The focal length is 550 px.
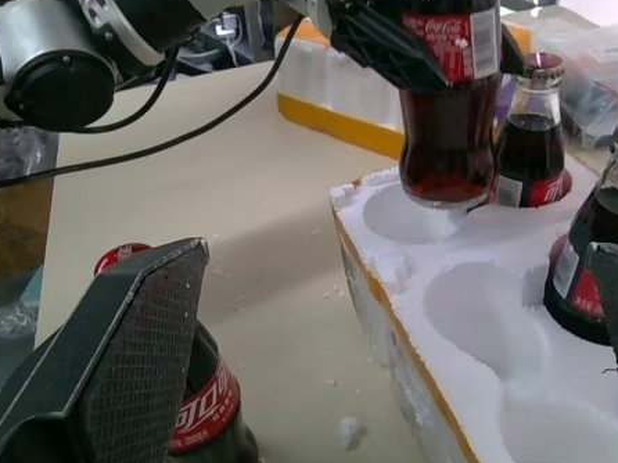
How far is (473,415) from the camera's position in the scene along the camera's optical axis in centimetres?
25.0

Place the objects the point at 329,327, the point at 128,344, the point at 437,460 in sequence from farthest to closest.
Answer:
the point at 329,327 → the point at 437,460 → the point at 128,344

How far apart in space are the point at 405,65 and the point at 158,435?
23.7 cm

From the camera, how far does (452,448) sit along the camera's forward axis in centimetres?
26.7

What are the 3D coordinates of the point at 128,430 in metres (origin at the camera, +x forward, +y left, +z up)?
(0.067, 0.022, -0.024)

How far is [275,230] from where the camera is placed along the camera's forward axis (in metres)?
0.509

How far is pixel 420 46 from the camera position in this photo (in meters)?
0.265

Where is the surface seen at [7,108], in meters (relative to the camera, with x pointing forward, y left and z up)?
(0.337, 0.187, 0.076)

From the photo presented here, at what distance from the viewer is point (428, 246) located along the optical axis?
339 mm

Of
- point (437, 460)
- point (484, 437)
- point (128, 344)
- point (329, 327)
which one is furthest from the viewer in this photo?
point (329, 327)

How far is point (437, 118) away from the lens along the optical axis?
11.55 inches

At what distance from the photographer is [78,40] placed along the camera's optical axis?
1.089 ft

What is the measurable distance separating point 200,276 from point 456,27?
8.48 inches

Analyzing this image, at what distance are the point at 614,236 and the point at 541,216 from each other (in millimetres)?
82

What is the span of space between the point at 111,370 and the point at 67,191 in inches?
22.89

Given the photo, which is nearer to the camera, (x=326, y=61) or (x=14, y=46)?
(x=14, y=46)

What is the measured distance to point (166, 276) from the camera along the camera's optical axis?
8.1 centimetres

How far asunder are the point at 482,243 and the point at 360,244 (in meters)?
0.076

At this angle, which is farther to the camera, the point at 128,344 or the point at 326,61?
the point at 326,61

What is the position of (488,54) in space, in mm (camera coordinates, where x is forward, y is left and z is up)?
(271, -91, 89)

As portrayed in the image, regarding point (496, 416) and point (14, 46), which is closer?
point (496, 416)

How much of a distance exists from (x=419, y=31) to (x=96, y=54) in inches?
7.80

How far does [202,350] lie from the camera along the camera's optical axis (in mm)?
260
